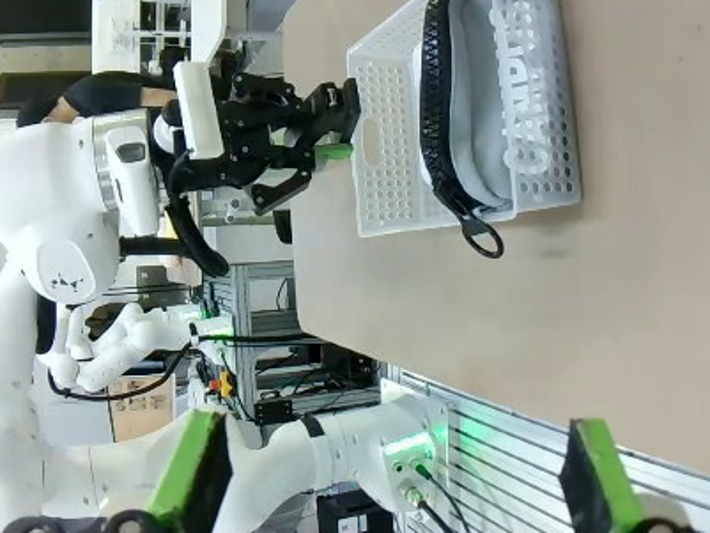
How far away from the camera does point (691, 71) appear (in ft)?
1.265

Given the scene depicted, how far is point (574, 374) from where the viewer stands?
58.6 centimetres

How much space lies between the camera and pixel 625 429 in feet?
1.688

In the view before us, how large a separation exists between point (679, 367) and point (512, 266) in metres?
0.250

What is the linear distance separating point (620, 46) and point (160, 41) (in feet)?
10.740

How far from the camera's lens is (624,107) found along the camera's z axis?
459 mm

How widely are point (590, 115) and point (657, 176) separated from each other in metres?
0.090

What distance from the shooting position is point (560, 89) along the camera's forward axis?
1.587 ft

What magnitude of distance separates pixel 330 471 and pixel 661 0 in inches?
27.98

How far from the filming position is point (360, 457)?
88.6 cm

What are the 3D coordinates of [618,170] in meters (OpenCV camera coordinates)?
(0.210, -0.074, 0.480)

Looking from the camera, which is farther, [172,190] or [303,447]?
[303,447]

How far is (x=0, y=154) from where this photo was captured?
1.619ft

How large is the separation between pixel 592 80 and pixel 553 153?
3.37 inches

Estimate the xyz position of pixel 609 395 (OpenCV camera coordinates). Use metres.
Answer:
(0.227, 0.116, 0.538)

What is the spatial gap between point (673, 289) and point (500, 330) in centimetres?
29.0

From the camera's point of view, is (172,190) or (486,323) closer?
(172,190)

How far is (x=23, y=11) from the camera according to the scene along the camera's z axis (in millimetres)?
3867

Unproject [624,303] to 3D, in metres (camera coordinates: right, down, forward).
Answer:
(0.223, 0.032, 0.505)

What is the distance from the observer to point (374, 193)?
787mm
